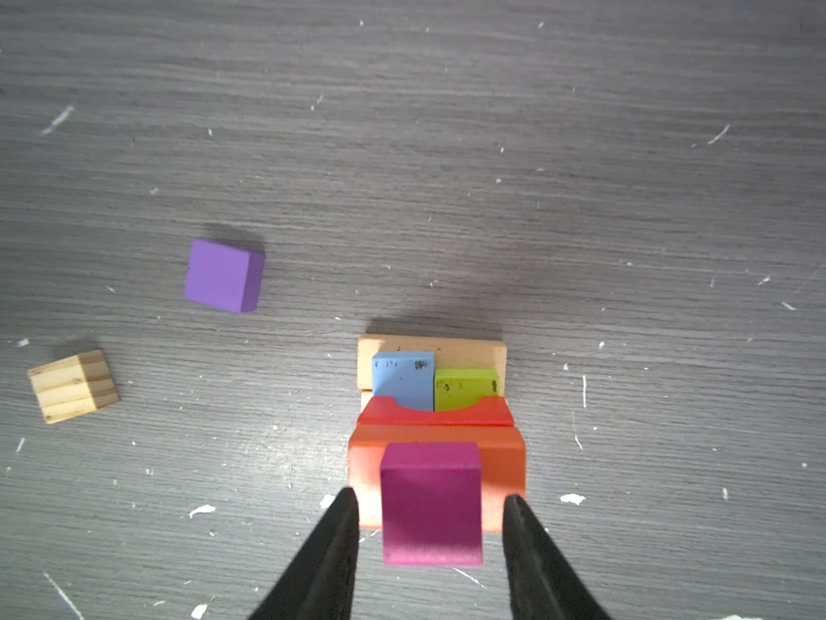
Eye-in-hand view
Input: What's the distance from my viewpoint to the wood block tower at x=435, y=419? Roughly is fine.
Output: About 13 cm
